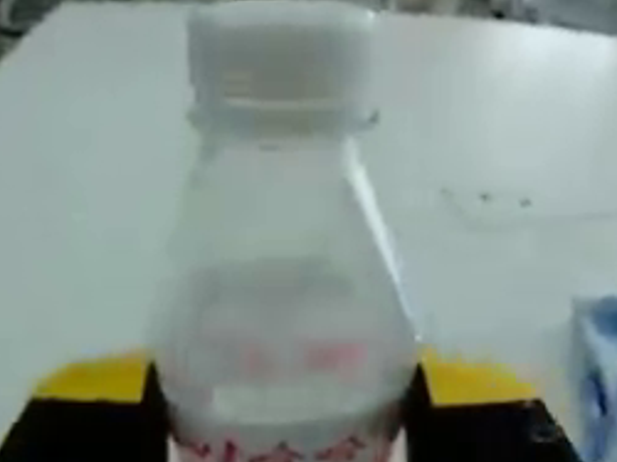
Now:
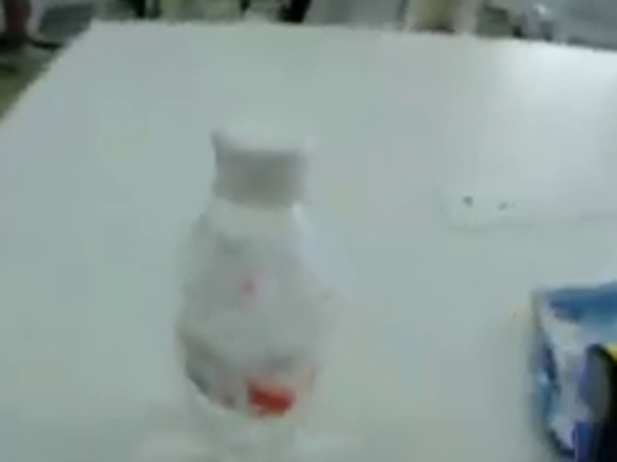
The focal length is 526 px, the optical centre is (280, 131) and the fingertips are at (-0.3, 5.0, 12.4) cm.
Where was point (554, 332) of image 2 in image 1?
[600, 351]
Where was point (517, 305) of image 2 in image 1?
[554, 318]
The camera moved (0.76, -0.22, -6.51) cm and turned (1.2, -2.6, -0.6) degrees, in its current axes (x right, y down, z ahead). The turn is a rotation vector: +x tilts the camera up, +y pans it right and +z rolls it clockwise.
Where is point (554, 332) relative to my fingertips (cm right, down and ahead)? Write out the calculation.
In image 1: (600, 351)
Lens distortion: too large to triangulate
Depth ≈ 28.0 cm
Right of the camera ≈ 17.2 cm
Down from the camera ≈ 12.6 cm
Offset = (right, down, depth) - fingertips = (17.2, 12.6, 28.0) - (-0.3, 5.0, 12.4) = (17.5, 7.6, 15.6) cm
Is that point where the fingertips would close? no
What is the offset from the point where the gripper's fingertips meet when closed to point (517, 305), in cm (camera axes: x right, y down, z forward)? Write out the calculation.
In image 1: (554, 318)
Lens distortion: too large to triangulate
Depth ≈ 32.0 cm
Right of the camera ≈ 16.2 cm
Down from the camera ≈ 11.9 cm
Offset = (right, down, depth) - fingertips = (16.2, 11.9, 32.0) - (-0.3, 5.0, 12.4) = (16.5, 6.9, 19.6) cm
Is that point where the fingertips would close? no
